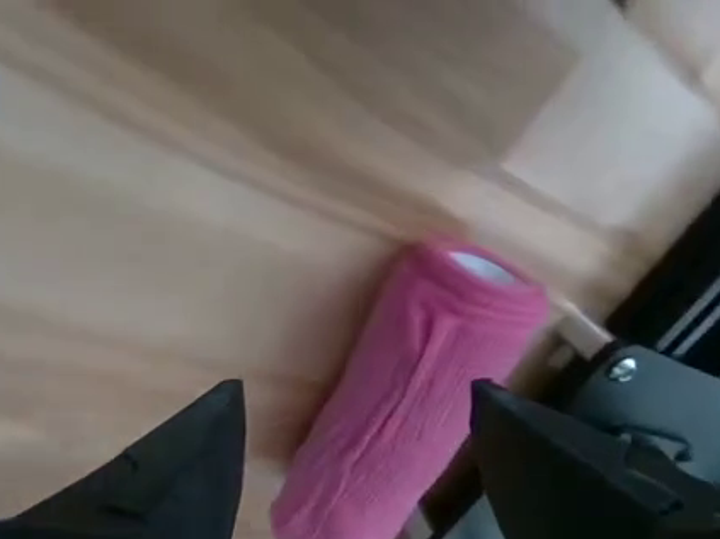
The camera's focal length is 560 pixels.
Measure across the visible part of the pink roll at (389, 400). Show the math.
Physical size ≈ 4.3 cm
Endpoints: (344, 370), (459, 447)
Size in pixels = √((459 − 344)² + (447 − 370)²) = 138 px
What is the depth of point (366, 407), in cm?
16.4
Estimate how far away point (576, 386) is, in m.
0.197
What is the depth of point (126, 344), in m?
0.153
